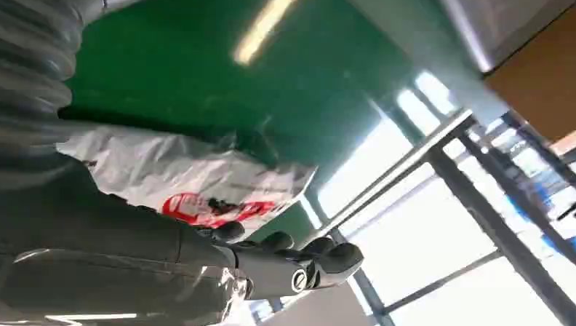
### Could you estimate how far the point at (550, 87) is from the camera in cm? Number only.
38.3

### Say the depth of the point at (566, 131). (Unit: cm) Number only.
37.4

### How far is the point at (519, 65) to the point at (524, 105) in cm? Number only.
5.2

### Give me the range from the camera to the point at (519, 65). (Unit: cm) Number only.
40.5

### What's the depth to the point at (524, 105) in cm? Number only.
40.4

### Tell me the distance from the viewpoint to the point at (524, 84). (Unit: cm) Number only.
40.3

